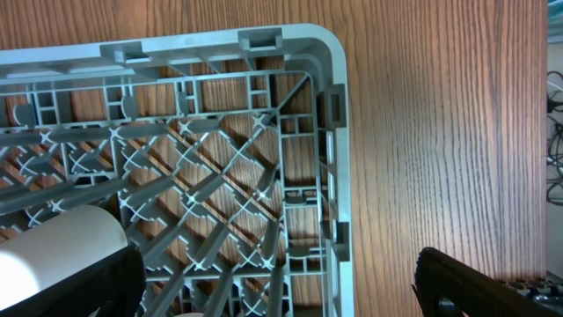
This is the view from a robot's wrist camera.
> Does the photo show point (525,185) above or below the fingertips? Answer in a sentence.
In the photo, point (525,185) is above the fingertips.
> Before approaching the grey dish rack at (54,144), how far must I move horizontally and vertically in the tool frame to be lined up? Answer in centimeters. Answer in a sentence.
Go 23.8 centimetres left and 4.0 centimetres down.
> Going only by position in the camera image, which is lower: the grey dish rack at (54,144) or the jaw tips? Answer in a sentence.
The jaw tips are lower in the camera image.
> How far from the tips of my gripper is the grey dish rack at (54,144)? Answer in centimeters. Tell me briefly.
Something like 31.5 centimetres.
